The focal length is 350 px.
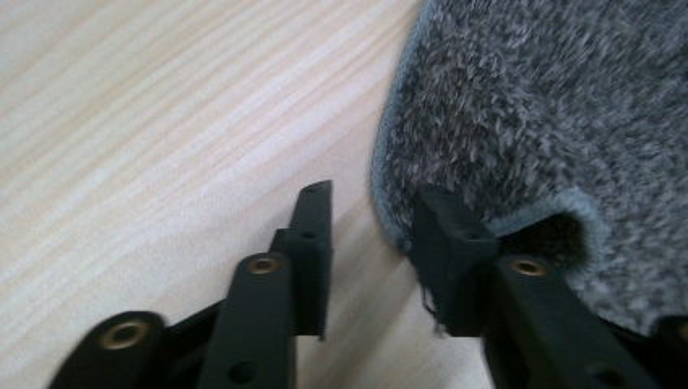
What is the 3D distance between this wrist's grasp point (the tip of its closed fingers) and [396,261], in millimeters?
16

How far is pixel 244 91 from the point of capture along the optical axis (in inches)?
5.28

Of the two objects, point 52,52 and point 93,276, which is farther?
point 52,52

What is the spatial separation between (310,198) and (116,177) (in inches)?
2.86

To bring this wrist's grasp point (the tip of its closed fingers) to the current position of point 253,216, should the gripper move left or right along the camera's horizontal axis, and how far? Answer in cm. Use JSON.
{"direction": "left", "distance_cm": 3.9}

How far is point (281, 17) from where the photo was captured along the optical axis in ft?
0.49

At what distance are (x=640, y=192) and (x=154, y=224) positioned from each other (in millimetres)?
151

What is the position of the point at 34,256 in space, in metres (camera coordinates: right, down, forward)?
(-0.094, 0.019, 0.106)

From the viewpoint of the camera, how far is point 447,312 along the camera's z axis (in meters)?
0.07

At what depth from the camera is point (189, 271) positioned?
0.11 m

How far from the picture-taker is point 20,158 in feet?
0.39

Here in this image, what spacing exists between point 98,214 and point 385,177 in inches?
3.65

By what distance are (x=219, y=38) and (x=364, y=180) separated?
0.283ft

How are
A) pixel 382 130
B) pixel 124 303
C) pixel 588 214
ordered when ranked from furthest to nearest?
pixel 382 130
pixel 124 303
pixel 588 214

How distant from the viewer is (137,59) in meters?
0.14

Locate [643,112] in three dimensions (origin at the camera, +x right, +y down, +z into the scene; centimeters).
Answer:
(10.8, -3.0, 12.6)

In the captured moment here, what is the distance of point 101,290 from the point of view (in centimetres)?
10.4

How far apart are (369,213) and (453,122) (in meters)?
0.04

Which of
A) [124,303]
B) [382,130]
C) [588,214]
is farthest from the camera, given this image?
[382,130]

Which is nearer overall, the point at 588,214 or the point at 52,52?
the point at 588,214

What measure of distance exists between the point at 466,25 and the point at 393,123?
0.06m

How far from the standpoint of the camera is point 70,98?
0.421 ft

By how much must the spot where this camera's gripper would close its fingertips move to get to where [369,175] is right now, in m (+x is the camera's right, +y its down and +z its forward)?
(-0.001, -0.014, 0.005)

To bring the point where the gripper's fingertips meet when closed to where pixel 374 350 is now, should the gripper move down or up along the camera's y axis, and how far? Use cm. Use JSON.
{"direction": "down", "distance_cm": 3.8}

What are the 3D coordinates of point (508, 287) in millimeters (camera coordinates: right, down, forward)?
(29, 17, 62)

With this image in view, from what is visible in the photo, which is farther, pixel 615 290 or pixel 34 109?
pixel 34 109

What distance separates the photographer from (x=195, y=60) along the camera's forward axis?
138 millimetres
